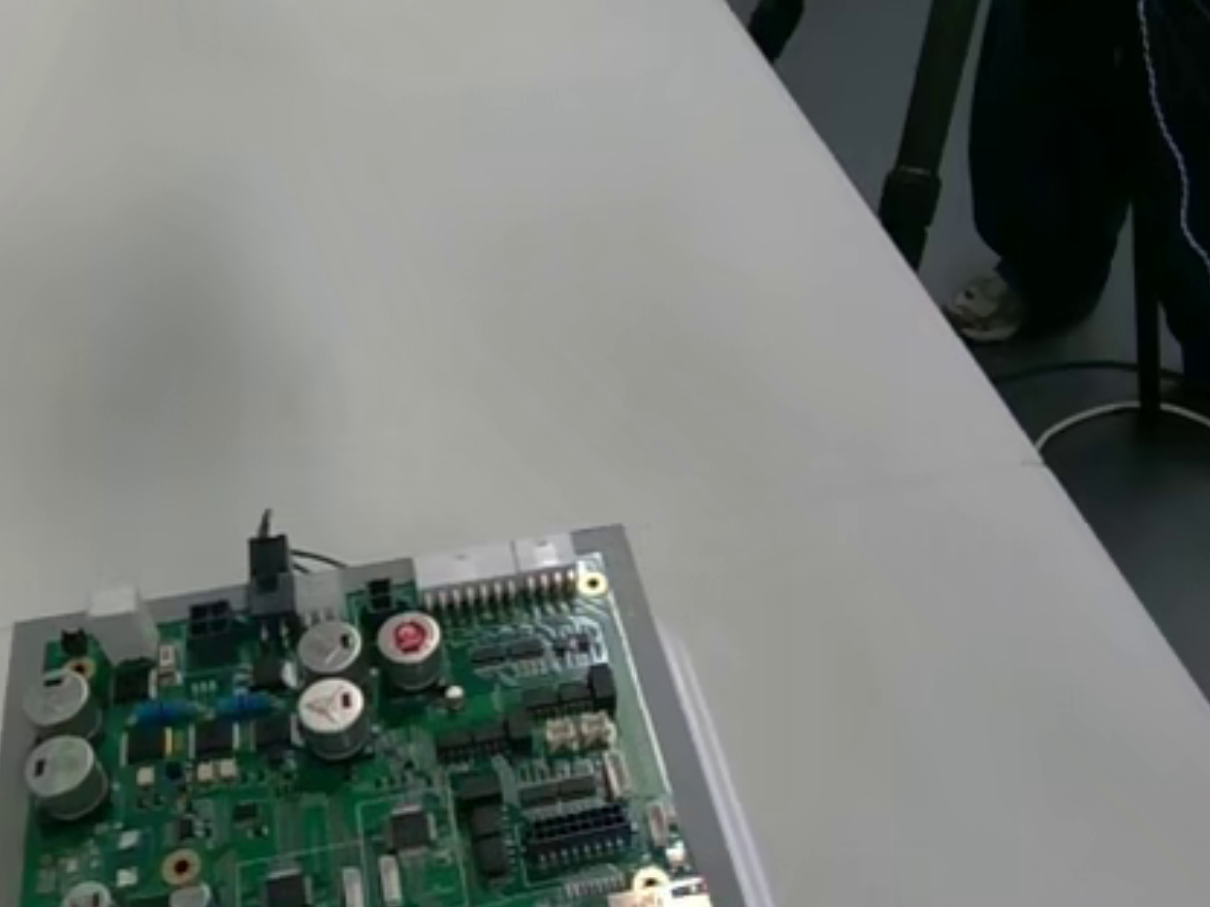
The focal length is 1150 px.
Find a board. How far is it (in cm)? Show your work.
Location: (525, 824)
Edges: (22, 888), (660, 754)
Size in pixels = sqrt((660 - 22)^2 + (888 - 754)^2) = 652 px
True size: about 17.1 cm
Distance = focal length * true size / size in pixels = 1150 * 17.1 / 652 = 30.2 cm
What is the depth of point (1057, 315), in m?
1.807
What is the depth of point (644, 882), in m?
0.294
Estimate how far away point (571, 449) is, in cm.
60.8
